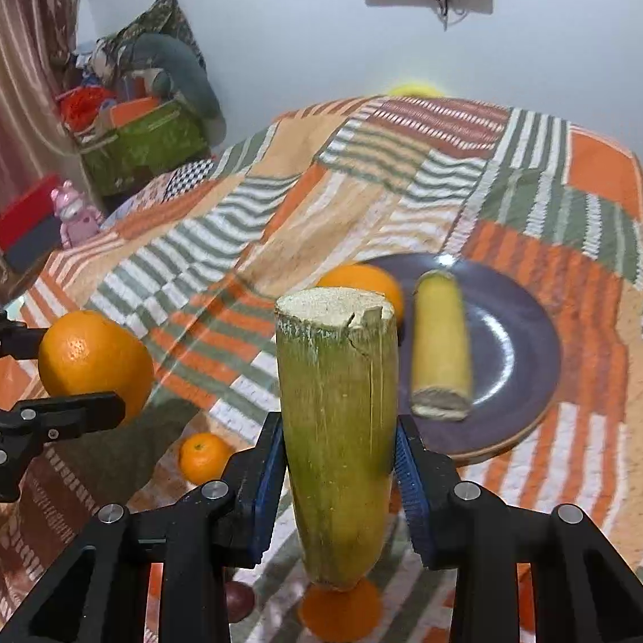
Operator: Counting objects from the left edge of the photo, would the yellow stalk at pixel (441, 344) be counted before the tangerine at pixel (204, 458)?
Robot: no
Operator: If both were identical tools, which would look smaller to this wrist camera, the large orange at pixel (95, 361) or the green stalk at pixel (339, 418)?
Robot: the large orange
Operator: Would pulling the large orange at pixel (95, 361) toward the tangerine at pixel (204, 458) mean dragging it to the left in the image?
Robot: no
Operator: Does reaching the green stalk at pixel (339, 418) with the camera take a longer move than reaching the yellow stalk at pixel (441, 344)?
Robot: no
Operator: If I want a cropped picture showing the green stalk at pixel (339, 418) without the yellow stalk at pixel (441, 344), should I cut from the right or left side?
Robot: right
